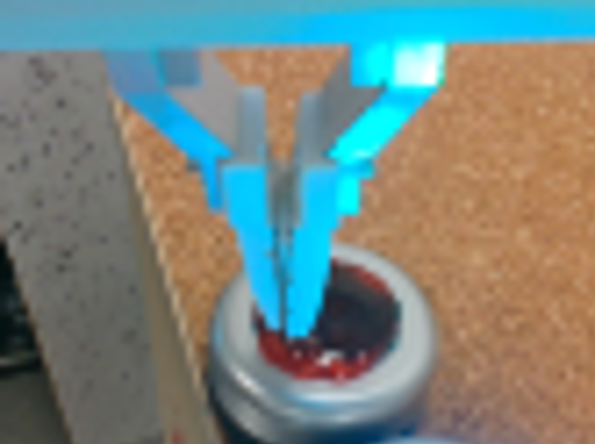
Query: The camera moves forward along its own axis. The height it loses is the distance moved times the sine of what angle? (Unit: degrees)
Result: 45°
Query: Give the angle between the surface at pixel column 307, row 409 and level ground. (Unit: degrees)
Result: 39°
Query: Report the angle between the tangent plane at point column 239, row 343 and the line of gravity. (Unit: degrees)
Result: 70°
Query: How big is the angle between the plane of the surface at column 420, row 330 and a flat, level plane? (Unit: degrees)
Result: 19°
